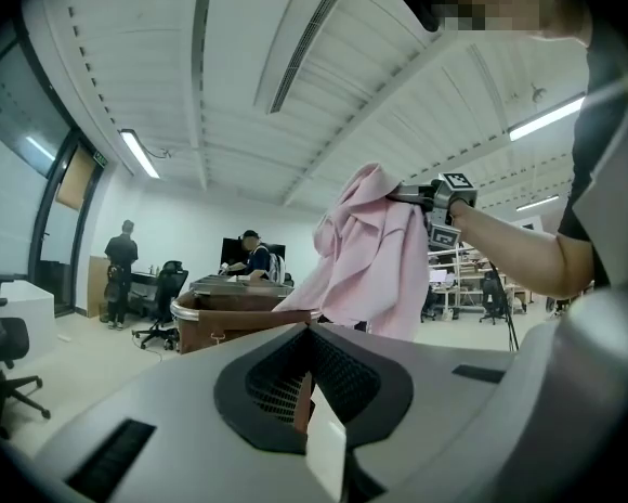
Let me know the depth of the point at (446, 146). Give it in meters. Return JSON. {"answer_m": 1.760}
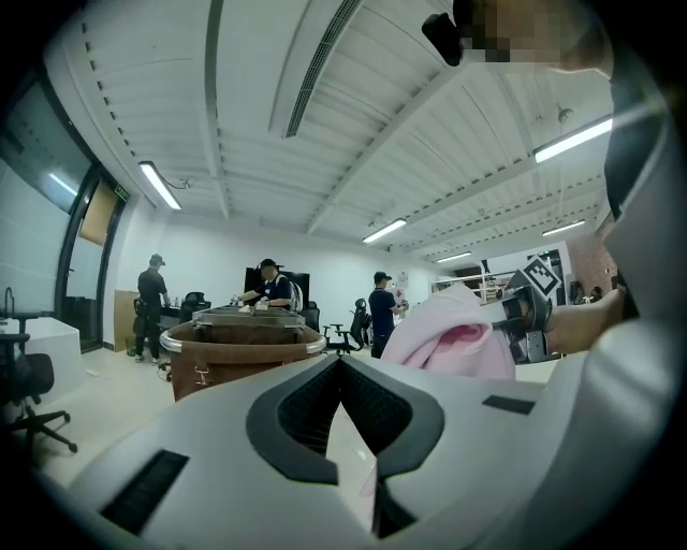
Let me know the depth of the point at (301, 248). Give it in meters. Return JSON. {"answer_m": 3.674}
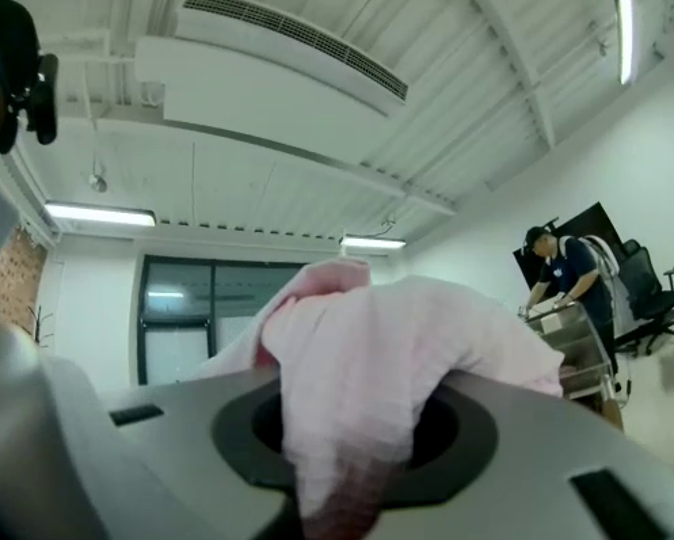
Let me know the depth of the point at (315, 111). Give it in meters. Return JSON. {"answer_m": 1.079}
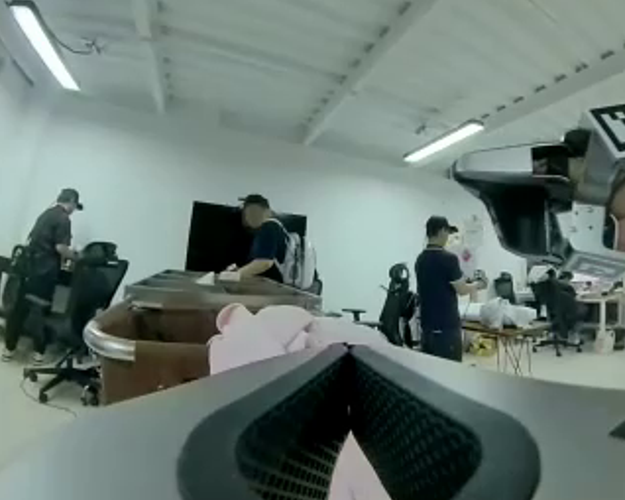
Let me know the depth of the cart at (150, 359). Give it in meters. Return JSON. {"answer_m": 0.338}
